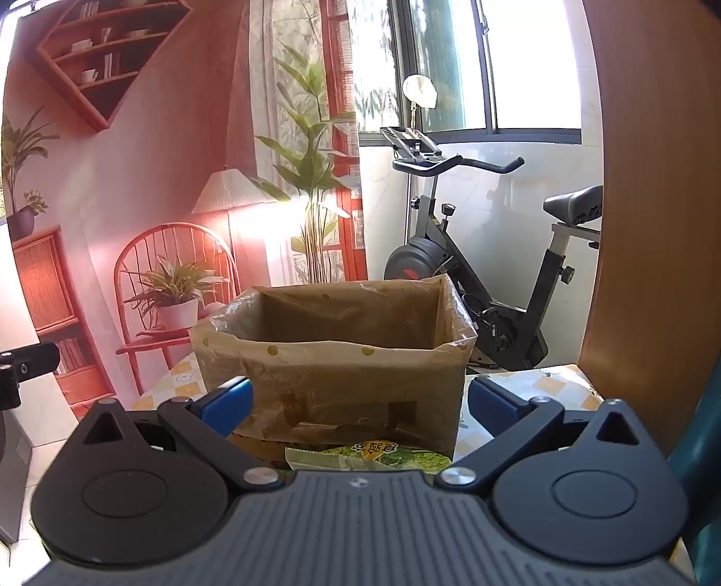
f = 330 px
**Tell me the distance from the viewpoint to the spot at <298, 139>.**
around 102.6 cm

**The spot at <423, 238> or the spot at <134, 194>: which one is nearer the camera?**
the spot at <134, 194>

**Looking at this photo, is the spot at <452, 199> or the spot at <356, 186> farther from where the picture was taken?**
the spot at <452, 199>

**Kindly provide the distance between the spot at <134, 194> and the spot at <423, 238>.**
around 111.6 cm

